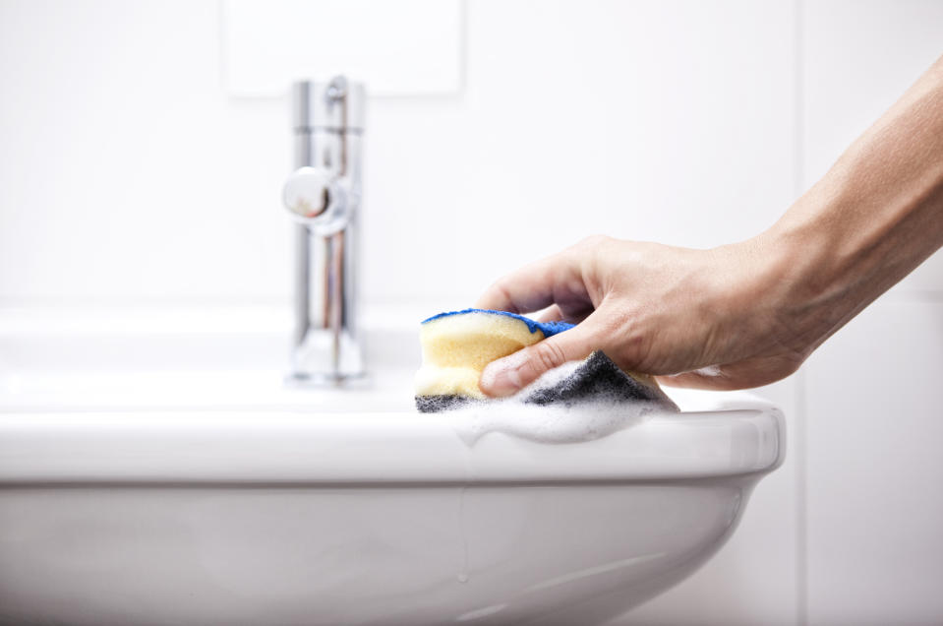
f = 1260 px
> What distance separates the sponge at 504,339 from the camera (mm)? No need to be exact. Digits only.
562
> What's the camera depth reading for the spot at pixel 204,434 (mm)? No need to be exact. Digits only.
511
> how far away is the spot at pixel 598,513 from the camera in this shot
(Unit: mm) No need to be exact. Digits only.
525
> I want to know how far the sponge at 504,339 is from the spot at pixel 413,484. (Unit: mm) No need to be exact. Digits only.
85
